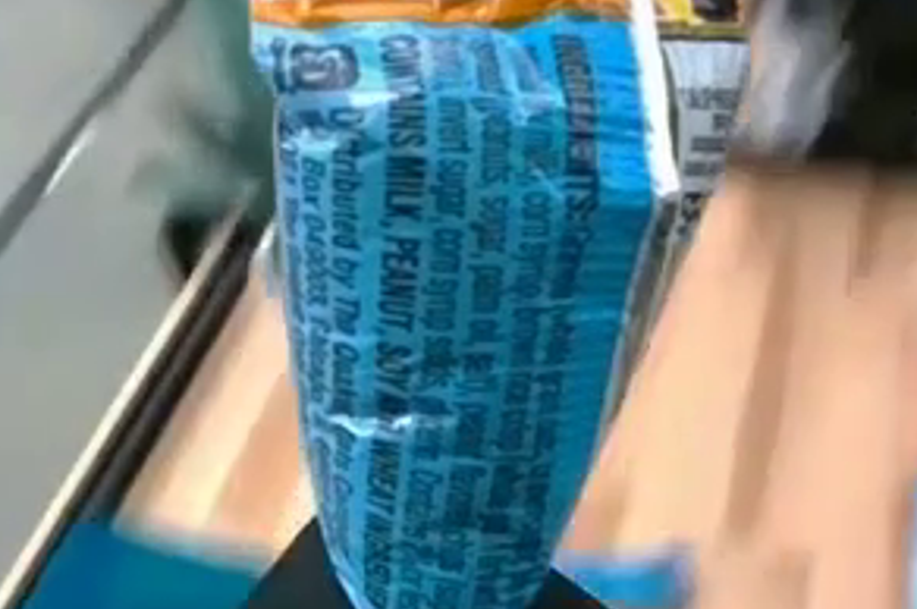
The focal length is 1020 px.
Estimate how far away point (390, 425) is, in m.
0.07
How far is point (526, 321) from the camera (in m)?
0.06
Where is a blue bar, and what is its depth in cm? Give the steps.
Position in the image: (453, 362)
Edges: (290, 368), (628, 335)
Apparent size = √((628 − 290)² + (368 − 335)²) = 340 px
Real size ≈ 2.2 cm
Distance = focal length × real size / apparent size = 1020 × 2.2 / 340 = 6.6 cm
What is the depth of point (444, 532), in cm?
7.1
